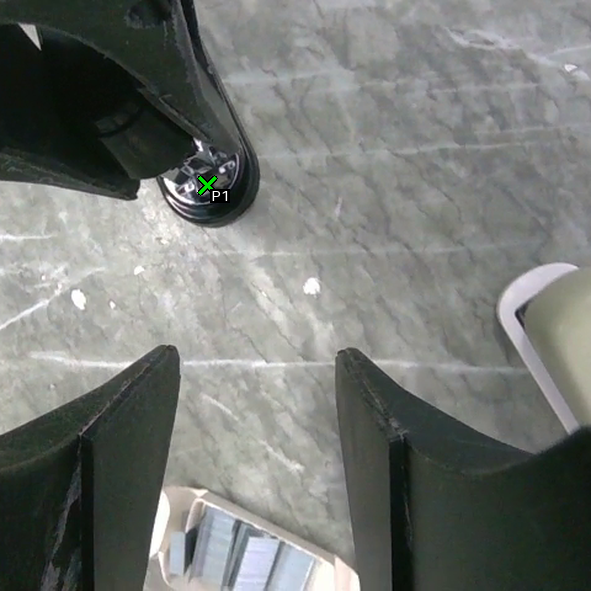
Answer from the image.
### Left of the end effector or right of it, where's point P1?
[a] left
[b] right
a

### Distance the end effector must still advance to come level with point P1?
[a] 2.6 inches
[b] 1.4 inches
a

